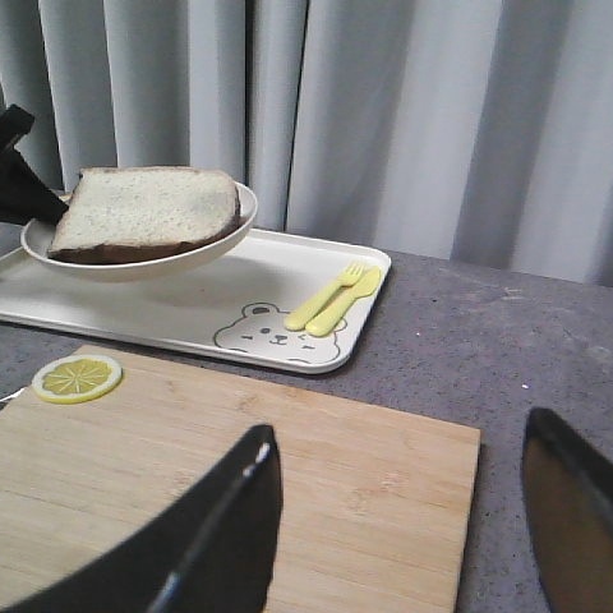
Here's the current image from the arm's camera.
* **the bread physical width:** 143 millimetres.
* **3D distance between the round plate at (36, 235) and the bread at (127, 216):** 80 millimetres.
